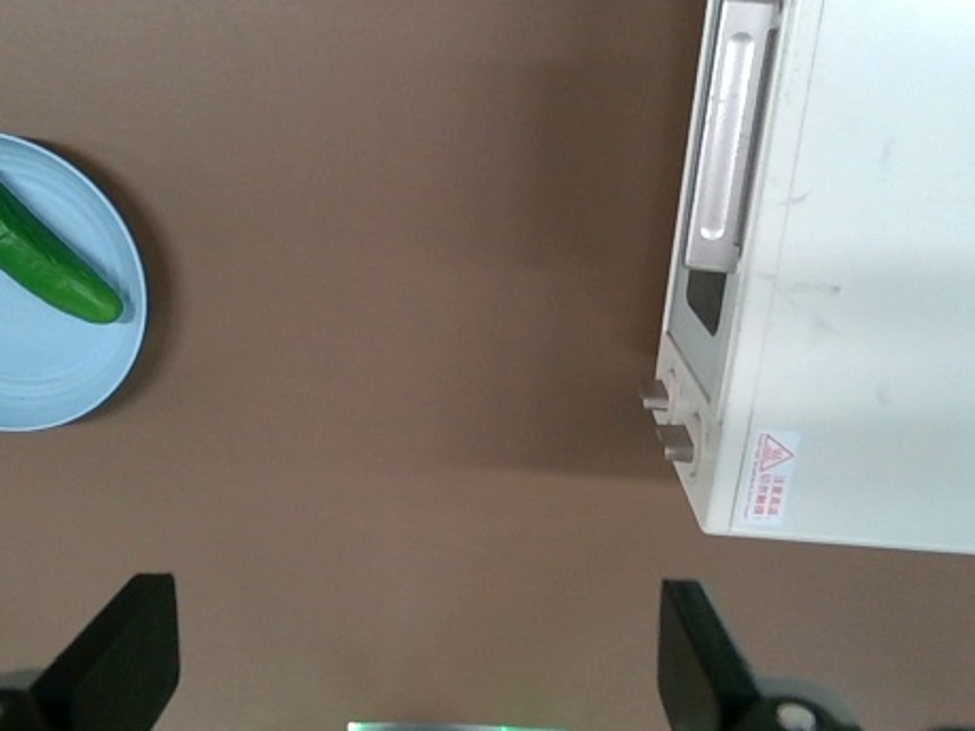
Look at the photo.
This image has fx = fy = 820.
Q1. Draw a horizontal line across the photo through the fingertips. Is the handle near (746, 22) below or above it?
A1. above

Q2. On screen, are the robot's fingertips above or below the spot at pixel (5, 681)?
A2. above

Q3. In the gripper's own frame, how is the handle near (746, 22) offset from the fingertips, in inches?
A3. 5.2 inches to the right, then 6.0 inches up, then 9.8 inches forward

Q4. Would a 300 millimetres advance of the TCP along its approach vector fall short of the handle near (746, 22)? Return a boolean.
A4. false

